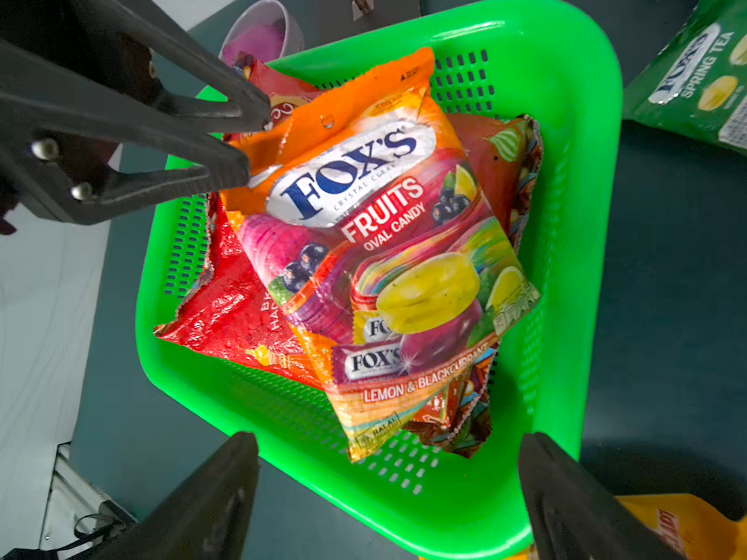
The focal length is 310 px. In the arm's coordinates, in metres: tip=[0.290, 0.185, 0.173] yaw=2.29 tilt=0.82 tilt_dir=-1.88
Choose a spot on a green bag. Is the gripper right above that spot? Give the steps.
Green bag: pixel (729, 88)
Spot straight below the gripper: (471, 401)
Gap right in the picture ~ 0.145 m
Gap up in the picture ~ 0.163 m
Picture right, in the arm's axes = (cos(yaw), sin(yaw)) = (cos(2.29), sin(2.29)) = (-0.659, 0.752)
Picture up, in the arm's axes = (-sin(yaw), cos(yaw)) = (-0.752, -0.659)
Move = gap right * picture right + gap up * picture up = 0.145 * (-0.659, 0.752) + 0.163 * (-0.752, -0.659) = (-0.218, 0.002) m
New position = tip + move = (0.290, 0.185) + (-0.218, 0.002) = (0.072, 0.187) m
Length of the move = sqrt((-0.218)**2 + 0.002**2) = 0.218 m
Lined up (within 0.02 m)? 0.218 >= 0.02, so no
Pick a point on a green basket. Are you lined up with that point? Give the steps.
Green basket: pixel (526, 57)
Spot straight below the gripper: (471, 401)
Gap right in the picture ~ 0.048 m
Gap up in the picture ~ 0.176 m
Picture right, in the arm's axes = (cos(yaw), sin(yaw)) = (cos(2.29), sin(2.29)) = (-0.659, 0.752)
Picture up, in the arm's axes = (-sin(yaw), cos(yaw)) = (-0.752, -0.659)
Move = gap right * picture right + gap up * picture up = 0.048 * (-0.659, 0.752) + 0.176 * (-0.752, -0.659) = (-0.164, -0.080) m
New position = tip + move = (0.290, 0.185) + (-0.164, -0.080) = (0.126, 0.105) m
Length of the move = sqrt((-0.164)**2 + (-0.080)**2) = 0.182 m
Lined up (within 0.02 m)? 0.182 >= 0.02, so no
